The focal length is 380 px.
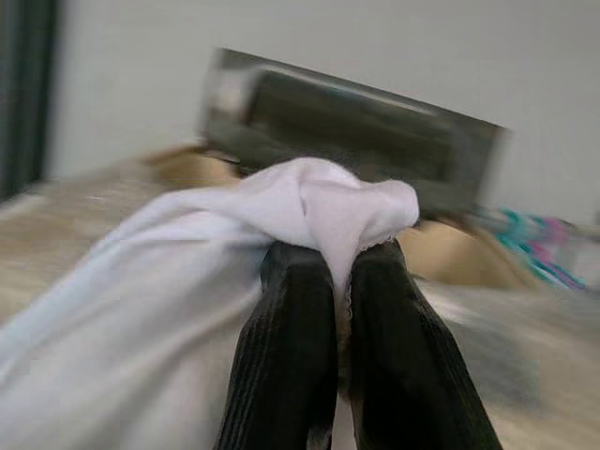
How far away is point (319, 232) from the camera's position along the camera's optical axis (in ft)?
0.251

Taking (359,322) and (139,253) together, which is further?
(139,253)

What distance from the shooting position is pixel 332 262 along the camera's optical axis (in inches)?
2.88

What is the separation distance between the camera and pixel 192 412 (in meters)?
0.069

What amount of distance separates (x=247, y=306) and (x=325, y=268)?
2.6cm

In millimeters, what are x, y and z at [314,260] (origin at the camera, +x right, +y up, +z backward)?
(3, -8, -73)

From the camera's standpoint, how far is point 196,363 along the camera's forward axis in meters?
0.078

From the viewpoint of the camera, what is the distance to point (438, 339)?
0.062 meters

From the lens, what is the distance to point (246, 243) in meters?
0.092

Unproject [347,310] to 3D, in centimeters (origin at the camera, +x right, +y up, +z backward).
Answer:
(0.9, -1.7, -7.1)

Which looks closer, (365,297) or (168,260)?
(365,297)

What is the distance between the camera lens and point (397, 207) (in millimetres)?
80

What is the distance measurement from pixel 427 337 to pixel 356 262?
0.018 metres

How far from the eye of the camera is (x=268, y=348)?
60 mm

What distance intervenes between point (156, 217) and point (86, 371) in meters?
0.043

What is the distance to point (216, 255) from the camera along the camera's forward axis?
0.091m

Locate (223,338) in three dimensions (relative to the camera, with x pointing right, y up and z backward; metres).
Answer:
(-0.017, -0.026, -0.083)

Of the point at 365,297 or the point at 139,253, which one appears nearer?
the point at 365,297

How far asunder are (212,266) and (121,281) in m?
0.024

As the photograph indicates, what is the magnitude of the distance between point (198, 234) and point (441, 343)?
2.36 inches
